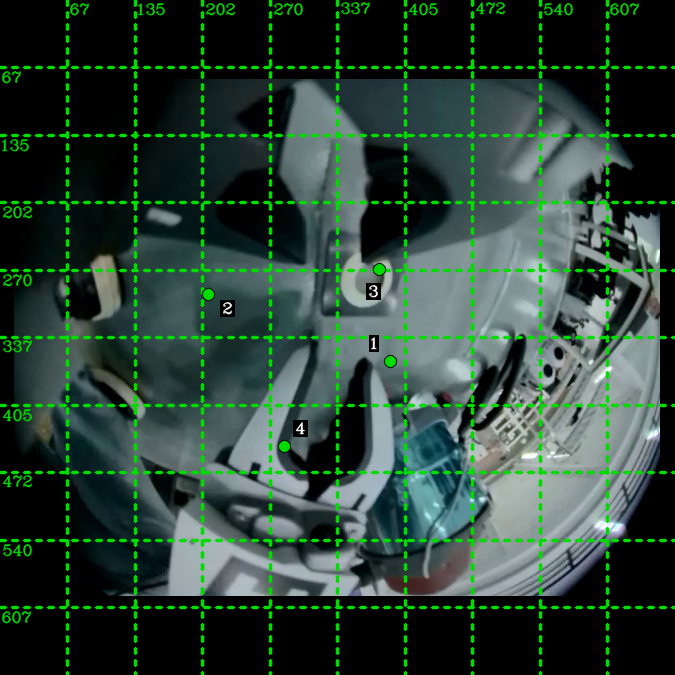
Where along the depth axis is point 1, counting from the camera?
The depth of point 1 is 9.6 in.

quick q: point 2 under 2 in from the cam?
no

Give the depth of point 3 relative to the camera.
Seen from the camera, point 3 lies at a depth of 6.5 in.

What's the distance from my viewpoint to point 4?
The range from the camera to point 4 is 3.3 in.

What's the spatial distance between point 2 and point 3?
A string stretched from point 2 to point 3 would measure 7.8 in.

